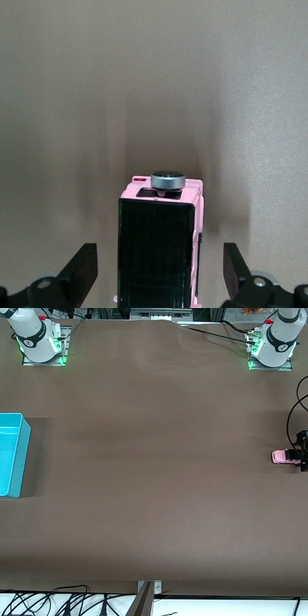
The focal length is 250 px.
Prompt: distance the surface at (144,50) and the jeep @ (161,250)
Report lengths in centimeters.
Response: 13.0

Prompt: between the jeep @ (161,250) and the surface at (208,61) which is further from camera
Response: surface at (208,61)

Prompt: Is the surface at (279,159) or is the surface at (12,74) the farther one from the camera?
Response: surface at (12,74)

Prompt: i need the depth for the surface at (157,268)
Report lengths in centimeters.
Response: 12.9

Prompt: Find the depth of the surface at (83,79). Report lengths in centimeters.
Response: 18.5

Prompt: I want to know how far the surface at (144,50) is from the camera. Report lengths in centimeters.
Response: 17.3

